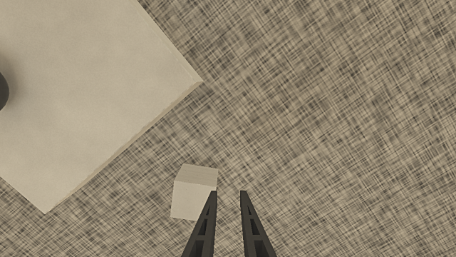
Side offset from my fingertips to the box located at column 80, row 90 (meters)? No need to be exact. Left by 0.10m
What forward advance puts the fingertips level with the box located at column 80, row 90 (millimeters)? 26mm
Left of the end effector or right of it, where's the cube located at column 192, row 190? Left
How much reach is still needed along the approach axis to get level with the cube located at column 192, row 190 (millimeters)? 36mm
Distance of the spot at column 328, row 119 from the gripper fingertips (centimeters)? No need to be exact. 12cm
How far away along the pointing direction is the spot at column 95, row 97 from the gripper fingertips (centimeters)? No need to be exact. 3cm
